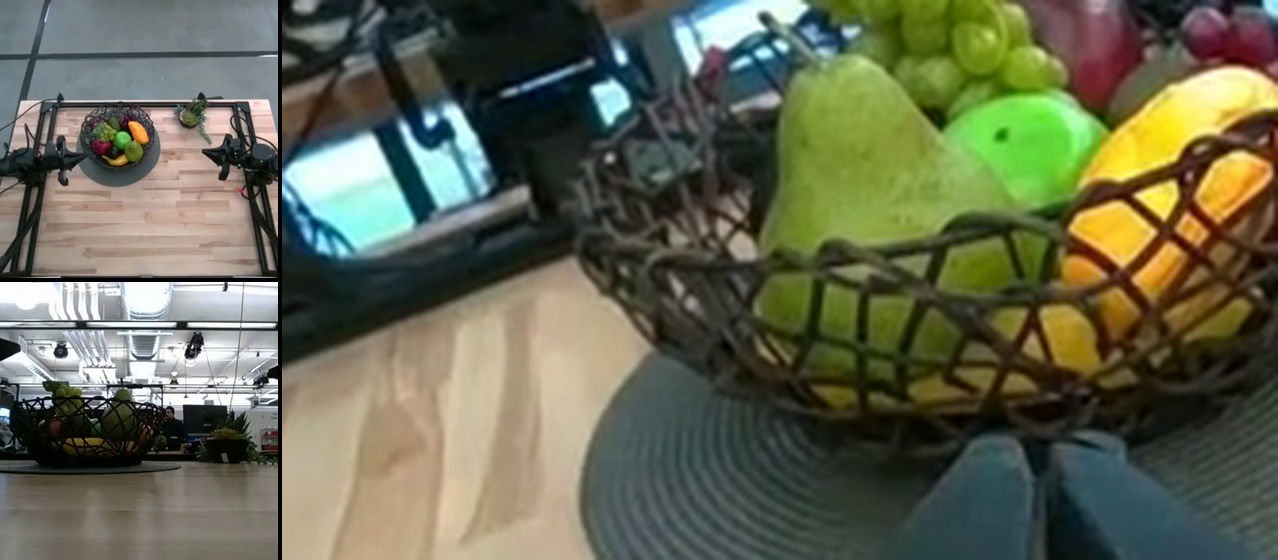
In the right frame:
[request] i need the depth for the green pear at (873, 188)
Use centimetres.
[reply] About 34.7 cm
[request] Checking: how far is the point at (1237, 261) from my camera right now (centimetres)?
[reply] About 33.3 cm
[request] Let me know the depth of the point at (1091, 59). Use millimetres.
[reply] About 495 mm
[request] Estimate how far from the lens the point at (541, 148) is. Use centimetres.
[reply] About 72.7 cm
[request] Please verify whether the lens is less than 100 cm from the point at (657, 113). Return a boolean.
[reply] True
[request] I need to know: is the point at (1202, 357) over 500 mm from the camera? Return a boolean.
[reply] False
